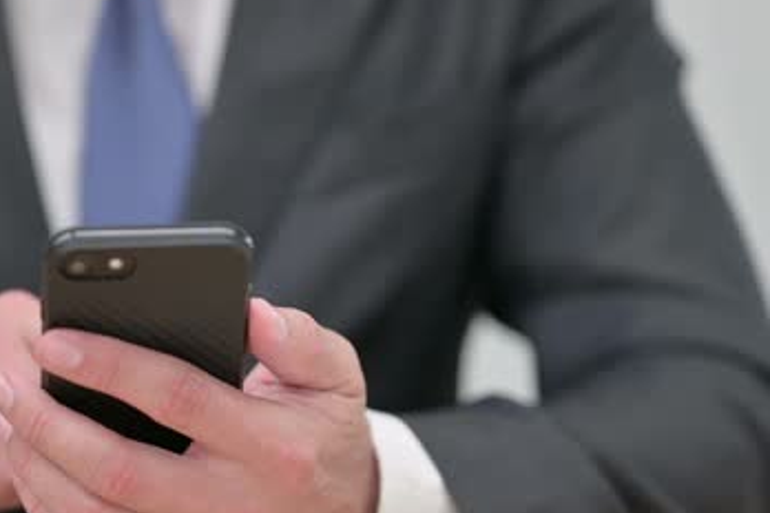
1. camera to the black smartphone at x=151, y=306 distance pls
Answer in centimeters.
Somewhere near 69.1 centimeters.
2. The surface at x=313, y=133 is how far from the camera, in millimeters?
1058 millimeters from the camera.
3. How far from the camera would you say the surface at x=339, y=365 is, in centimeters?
Its depth is about 73.0 centimeters.
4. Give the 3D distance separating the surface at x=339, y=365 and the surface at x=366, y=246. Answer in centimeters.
Looks like 33.1 centimeters.
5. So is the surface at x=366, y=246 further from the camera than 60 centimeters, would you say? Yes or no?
Yes.
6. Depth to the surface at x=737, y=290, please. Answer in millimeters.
I'd estimate 1029 millimeters.
